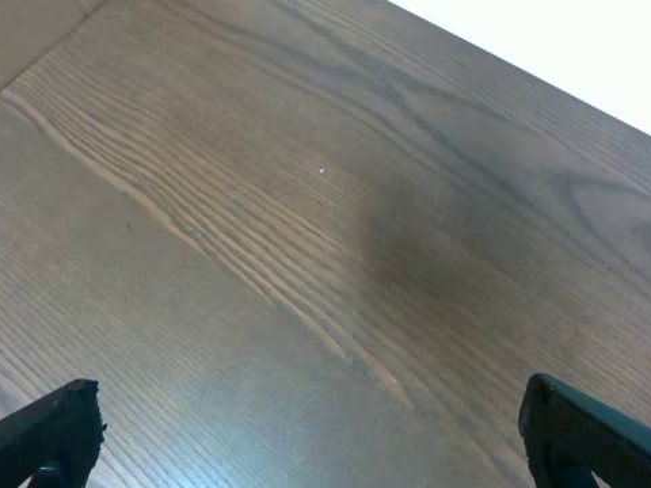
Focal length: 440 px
Prompt: Quick one: depth of pixel 251,374? Answer in a sentence.
Response: The distance from the camera to pixel 251,374 comes out to 35.7 cm.

Prompt: What's the range from the camera to pixel 227,400? Answer in a sentence.
Response: Pixel 227,400 has a depth from the camera of 34.9 cm.

Prompt: what is distance of pixel 533,133 to the camera
Answer in a sentence.
Response: Along the camera's viewing axis, pixel 533,133 is 45.0 cm out.

Prompt: In terms of distance to the camera, which is greater: pixel 44,153 or pixel 239,460? Answer in a sentence.
Response: For pixel 44,153 versus pixel 239,460, the deeper object is pixel 44,153.

Prompt: Let me check the distance from pixel 44,153 to pixel 393,167. Answer in a sentence.
Response: The 3D distance between pixel 44,153 and pixel 393,167 comes to 34.8 cm.

